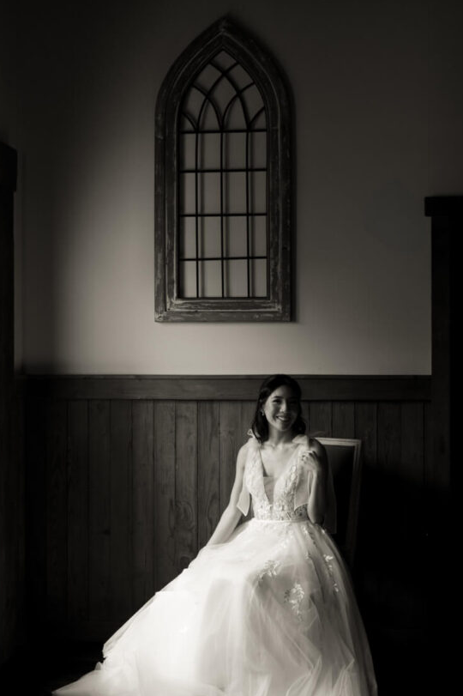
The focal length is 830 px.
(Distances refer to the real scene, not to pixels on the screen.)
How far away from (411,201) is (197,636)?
87.6 inches

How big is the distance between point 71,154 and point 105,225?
0.40 metres

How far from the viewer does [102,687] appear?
3428 millimetres

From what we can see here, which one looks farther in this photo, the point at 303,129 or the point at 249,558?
the point at 303,129

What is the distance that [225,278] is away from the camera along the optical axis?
4147mm

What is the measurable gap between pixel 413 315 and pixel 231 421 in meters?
1.03

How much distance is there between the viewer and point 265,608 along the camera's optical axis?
3139 mm

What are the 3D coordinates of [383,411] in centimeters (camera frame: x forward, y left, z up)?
(402, -74, -31)

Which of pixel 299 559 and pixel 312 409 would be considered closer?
pixel 299 559

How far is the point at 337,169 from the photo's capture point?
4.06 meters

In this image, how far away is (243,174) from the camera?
4124mm

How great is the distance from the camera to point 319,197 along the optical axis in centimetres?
407

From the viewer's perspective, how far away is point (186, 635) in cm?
320

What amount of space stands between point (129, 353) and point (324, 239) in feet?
3.67

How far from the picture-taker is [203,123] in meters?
4.15

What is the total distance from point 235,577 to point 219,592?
0.27 feet

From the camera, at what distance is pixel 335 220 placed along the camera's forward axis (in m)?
4.06

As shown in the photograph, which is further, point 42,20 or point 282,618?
point 42,20

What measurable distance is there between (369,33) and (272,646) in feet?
9.31

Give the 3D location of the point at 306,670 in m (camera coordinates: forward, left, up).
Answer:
(3.07, -0.28, -1.19)

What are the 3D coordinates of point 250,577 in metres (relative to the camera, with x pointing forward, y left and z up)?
(3.20, -0.07, -0.88)
